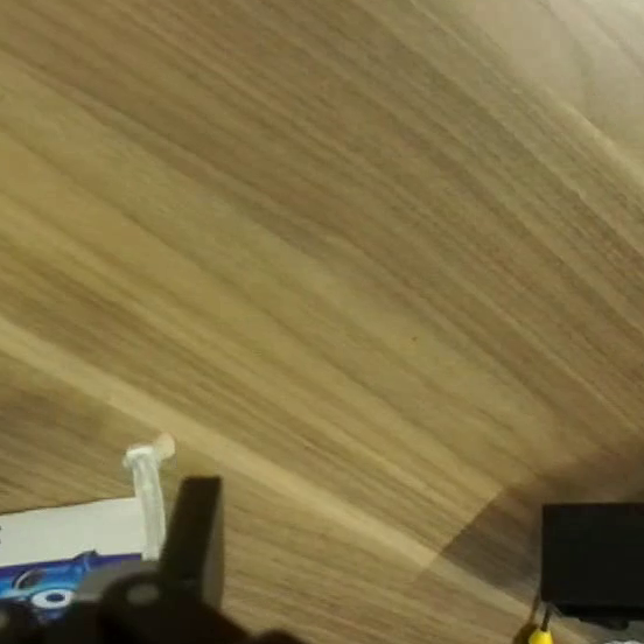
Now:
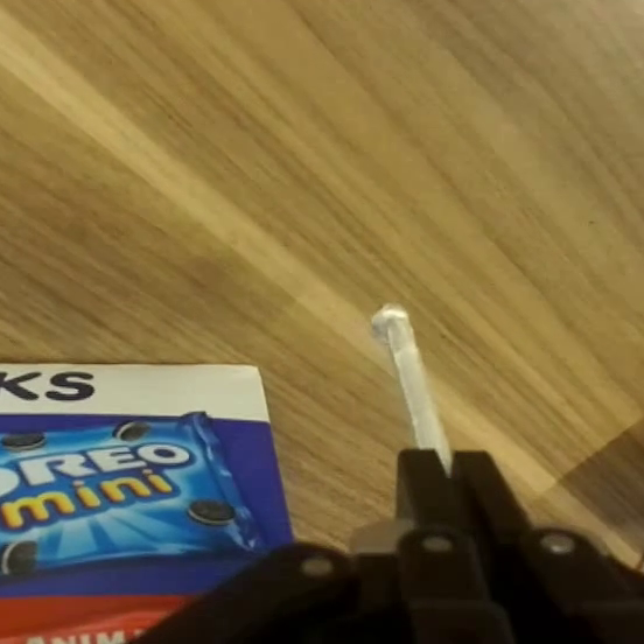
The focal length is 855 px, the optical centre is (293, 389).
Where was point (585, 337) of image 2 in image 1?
[433, 432]
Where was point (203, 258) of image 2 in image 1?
[83, 415]
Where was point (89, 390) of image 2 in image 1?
out of view
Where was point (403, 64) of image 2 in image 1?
[222, 239]
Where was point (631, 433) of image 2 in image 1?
[495, 505]
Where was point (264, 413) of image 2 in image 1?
[144, 545]
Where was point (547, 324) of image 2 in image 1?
[397, 426]
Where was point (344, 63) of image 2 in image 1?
[173, 245]
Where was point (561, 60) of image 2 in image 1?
[357, 216]
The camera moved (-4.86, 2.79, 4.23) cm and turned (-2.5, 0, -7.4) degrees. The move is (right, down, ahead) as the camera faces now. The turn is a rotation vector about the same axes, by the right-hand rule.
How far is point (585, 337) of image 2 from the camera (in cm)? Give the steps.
Same point in image 1: (433, 432)
Lens distortion: small
With the camera's turn undone = (433, 432) rotated by (2.5, 0, 7.4) degrees = (428, 412)
Parallax in x = 428 - 585 = -157 px
Pixels from centre = 428 - 293 = 135 px
Depth = (focal length × move right - pixels from centre × move ahead) / parallax = (855 × (-4.86) - 135 × 4.23) / (-157) = (-4155.3 - 571.05) / (-157) = -4726.35 / (-157) = 30.1 cm
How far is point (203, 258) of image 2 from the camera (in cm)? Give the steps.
Same point in image 1: (83, 415)
Lens distortion: small
With the camera's turn undone = (83, 415) rotated by (2.5, 0, 7.4) degrees = (84, 351)
Parallax in x = 84 - 203 = -119 px
Pixels from centre = 84 - 293 = -209 px
Depth = (focal length × move right - pixels from centre × move ahead) / parallax = (855 × (-4.86) - (-209) × 4.23) / (-119) = (-4155.3 - (-884.07)) / (-119) = -3271.23 / (-119) = 27.5 cm
